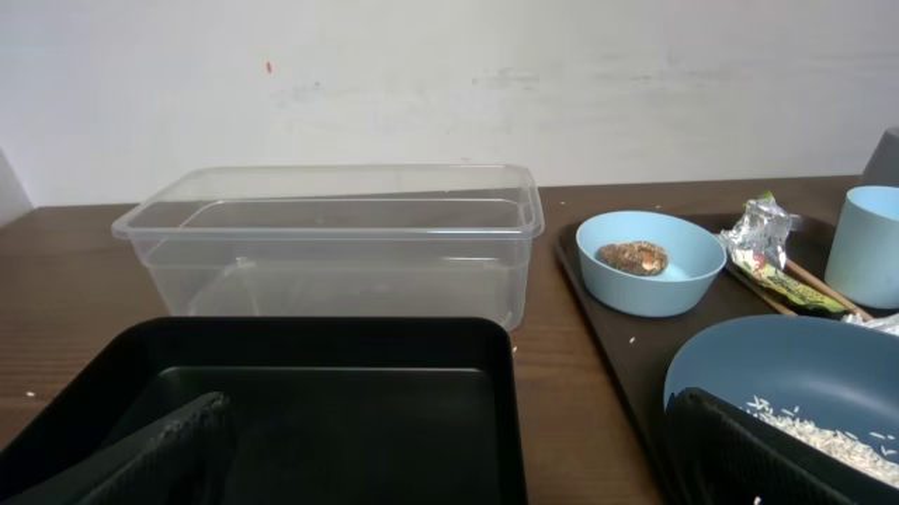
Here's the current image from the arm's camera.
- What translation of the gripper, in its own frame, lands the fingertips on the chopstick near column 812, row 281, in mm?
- right 319 millimetres, down 127 millimetres, forward 279 millimetres
